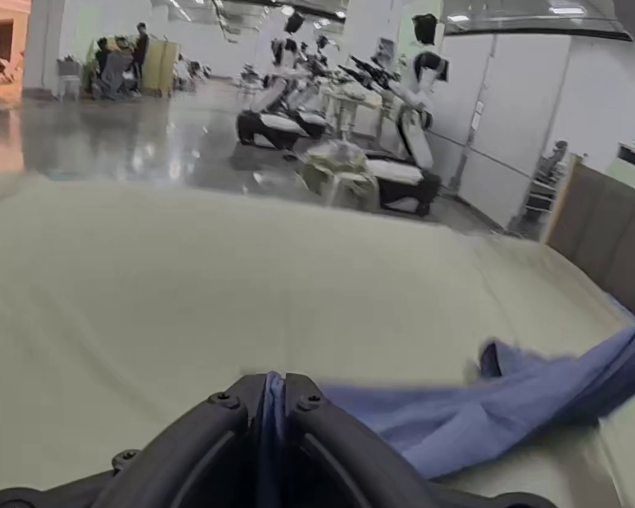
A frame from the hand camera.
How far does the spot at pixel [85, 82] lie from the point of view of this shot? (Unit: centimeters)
518.3 cm.
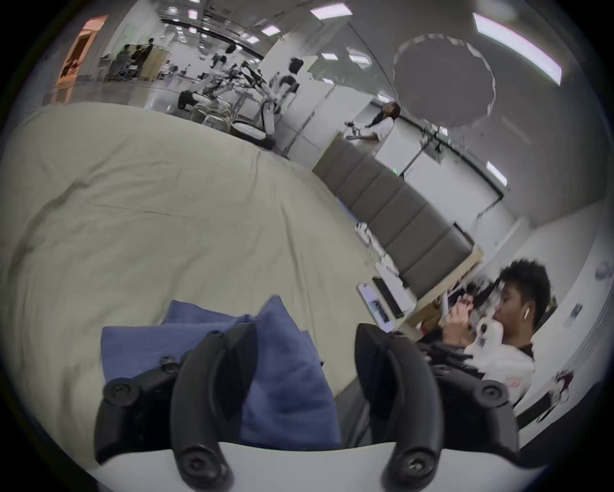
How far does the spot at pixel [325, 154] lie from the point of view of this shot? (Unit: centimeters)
115.2 cm.
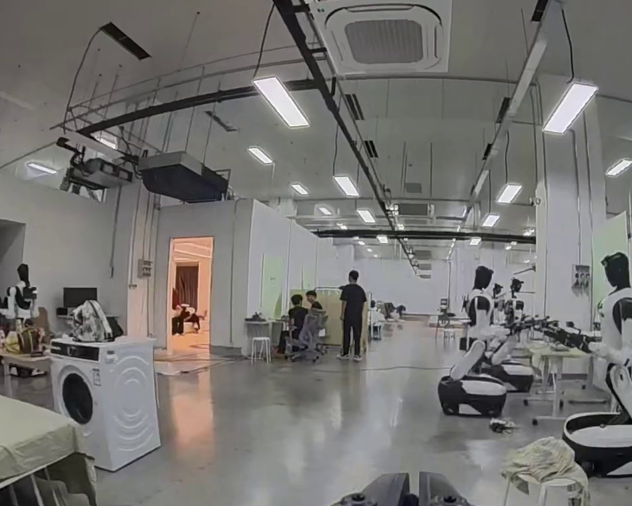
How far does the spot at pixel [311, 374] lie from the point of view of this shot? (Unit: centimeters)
579.3 cm.
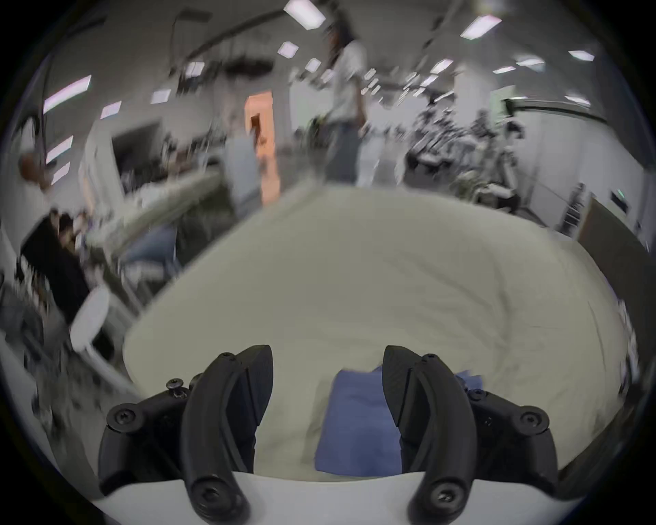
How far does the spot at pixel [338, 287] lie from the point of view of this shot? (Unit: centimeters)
37.5 cm.
